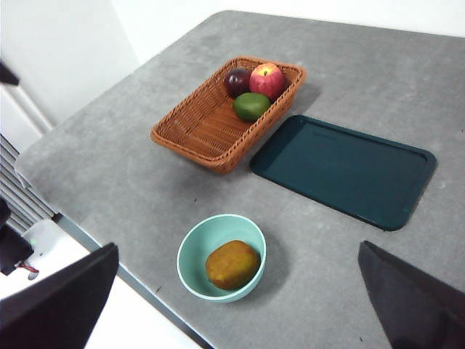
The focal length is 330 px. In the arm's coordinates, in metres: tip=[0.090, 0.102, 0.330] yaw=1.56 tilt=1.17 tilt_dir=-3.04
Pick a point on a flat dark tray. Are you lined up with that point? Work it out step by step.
Flat dark tray: pixel (344, 169)
Spot straight below the gripper: below the picture
Offset right in the picture ~ 0.101 m
Offset up in the picture ~ 0.318 m
Picture right, in the arm's axes = (cos(yaw), sin(yaw)) = (cos(1.56), sin(1.56)) = (0.011, 1.000)
Picture up, in the arm's axes = (-sin(yaw), cos(yaw)) = (-1.000, 0.011)
Move = offset right * picture right + offset up * picture up = 0.101 * (0.011, 1.000) + 0.318 * (-1.000, 0.011) = (-0.317, 0.104) m
Goal = tip + move = (0.090, 0.102) + (-0.317, 0.104) = (-0.227, 0.206) m
Distance to move = sqrt((-0.317)**2 + 0.104**2) = 0.334 m
Lined up (within 0.02 m)? 0.334 >= 0.02, so no
